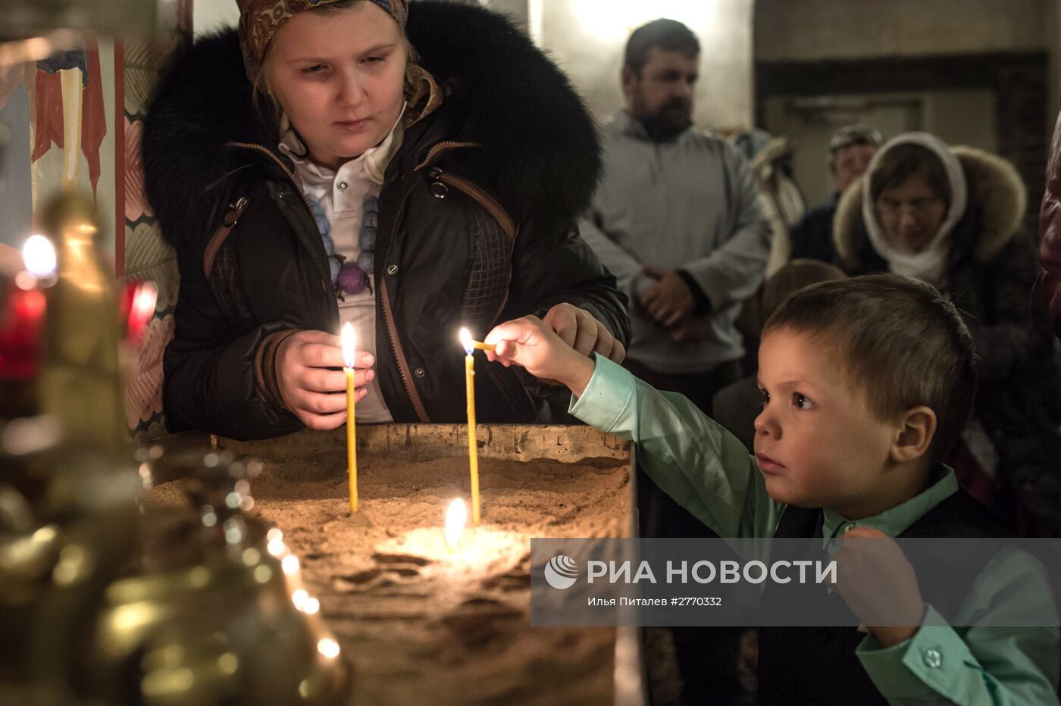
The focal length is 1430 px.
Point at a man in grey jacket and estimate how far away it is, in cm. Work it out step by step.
Location: (675, 223)
Edge pixels: (652, 23), (703, 410)
Size in the image = sqrt((703 - 652)**2 + (410 - 23)**2) = 390 px
True size ~ 92.0 cm
Distance from the camera = focal length * true size / size in the image = 1430 * 92.0 / 390 = 337.3 cm
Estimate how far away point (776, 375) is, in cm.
244.8
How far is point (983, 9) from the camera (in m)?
3.552
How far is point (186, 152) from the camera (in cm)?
260.3
